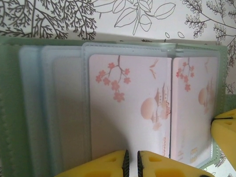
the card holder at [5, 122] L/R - Left.
